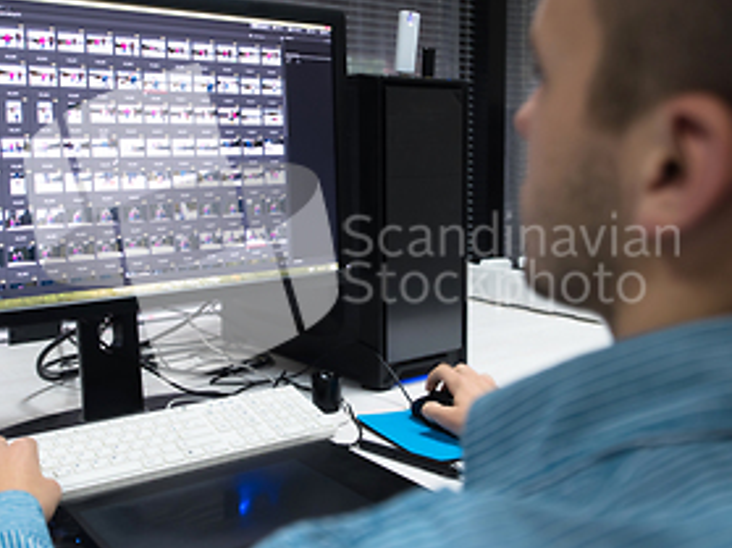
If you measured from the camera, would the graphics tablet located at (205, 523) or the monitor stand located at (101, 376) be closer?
It looks like the graphics tablet is nearer.
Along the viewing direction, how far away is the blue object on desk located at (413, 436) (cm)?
Close to 96.2 cm.
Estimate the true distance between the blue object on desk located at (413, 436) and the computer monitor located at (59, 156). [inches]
Roughly 18.5 in.
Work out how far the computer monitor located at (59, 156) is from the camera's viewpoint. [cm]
I'd say 91.6 cm.
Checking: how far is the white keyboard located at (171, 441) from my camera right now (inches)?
34.3 in.
